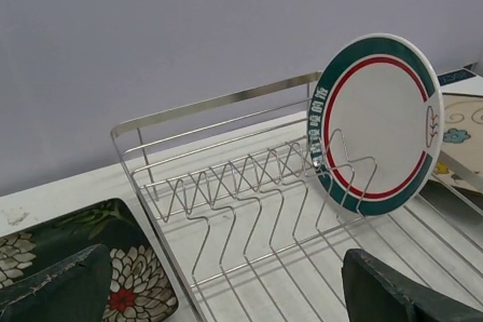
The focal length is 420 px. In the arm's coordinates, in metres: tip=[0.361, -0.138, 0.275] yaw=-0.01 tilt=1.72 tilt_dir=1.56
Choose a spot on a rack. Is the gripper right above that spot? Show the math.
Rack: pixel (259, 259)
Where the gripper would land: below the picture
Gap right in the picture ≈ 0.024 m
Gap up in the picture ≈ 0.223 m
Picture right, in the arm's axes = (cos(yaw), sin(yaw)) = (cos(-0.01), sin(-0.01)) = (1.000, -0.010)
Picture up, in the arm's axes = (-sin(yaw), cos(yaw)) = (0.010, 1.000)
Move = gap right · picture right + gap up · picture up = 0.024 · (1.000, -0.010) + 0.223 · (0.010, 1.000) = (0.026, 0.223) m
Target = tip + move = (0.361, -0.138) + (0.026, 0.223) = (0.387, 0.085) m
Distance to move = √(0.026² + 0.223²) = 0.225 m
Lined up (within 0.02 m)? 0.225 ≥ 0.02, so no
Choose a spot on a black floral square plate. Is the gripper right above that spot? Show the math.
Black floral square plate: pixel (65, 241)
Where the gripper would land: below the picture
Gap right in the picture ≈ -0.203 m
Gap up in the picture ≈ 0.240 m
Picture right, in the arm's axes = (cos(yaw), sin(yaw)) = (cos(-0.01), sin(-0.01)) = (1.000, -0.010)
Picture up, in the arm's axes = (-sin(yaw), cos(yaw)) = (0.010, 1.000)
Move = gap right · picture right + gap up · picture up = -0.203 · (1.000, -0.010) + 0.240 · (0.010, 1.000) = (-0.201, 0.242) m
Target = tip + move = (0.361, -0.138) + (-0.201, 0.242) = (0.160, 0.104) m
Distance to move = √((-0.201)² + 0.242²) = 0.315 m
Lined up (within 0.02 m)? 0.315 ≥ 0.02, so no
